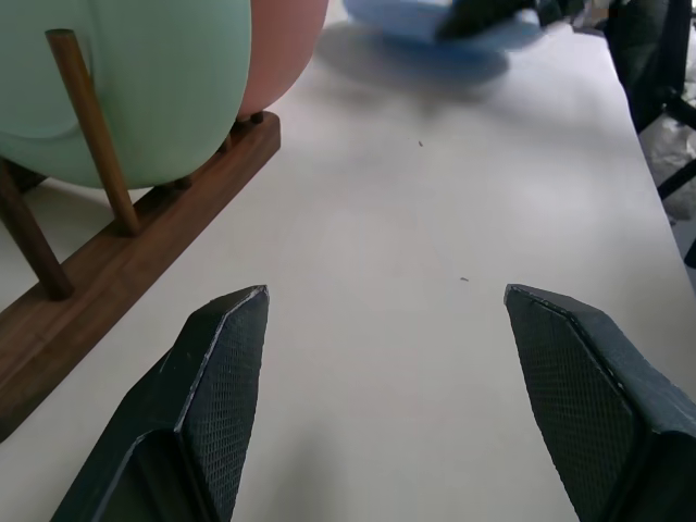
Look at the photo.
Q1. Tell me the distance from the viewpoint to pixel (593, 419).
1) 0.205 m
2) 0.038 m
3) 0.067 m
4) 0.117 m
A1. 3)

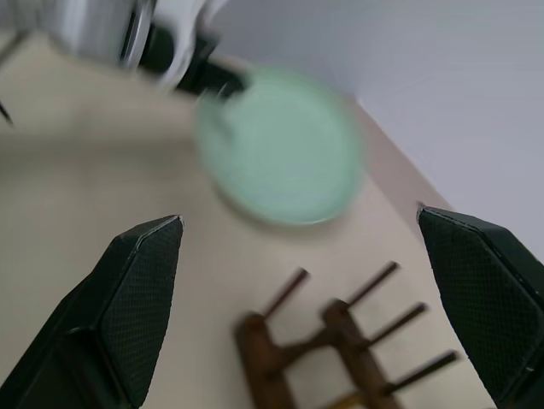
Q2. Tell me the distance from the viewpoint to pixel (284, 191).
1) 0.358 m
2) 0.195 m
A2. 1)

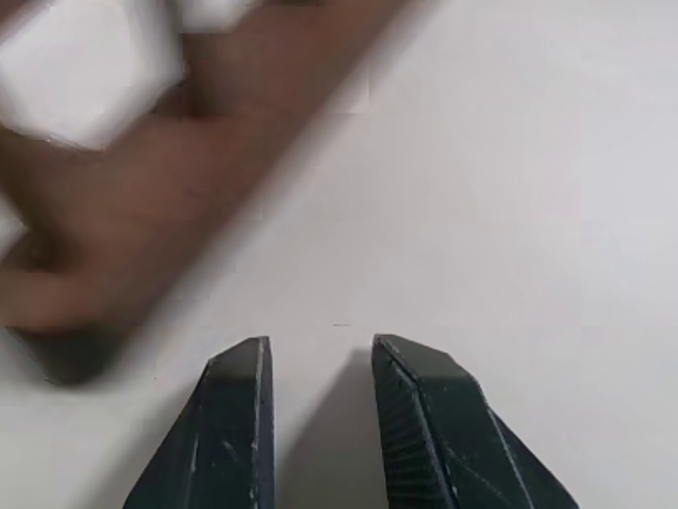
Q3. Tell me the distance from the viewpoint to pixel (555, 489).
1) 0.237 m
2) 0.036 m
3) 0.126 m
4) 0.067 m
A3. 4)

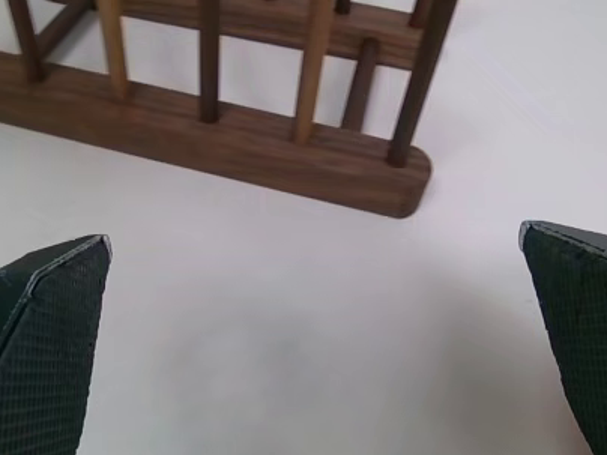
Q4. Tell me the distance from the viewpoint to pixel (320, 313).
1) 0.191 m
2) 0.088 m
A4. 1)

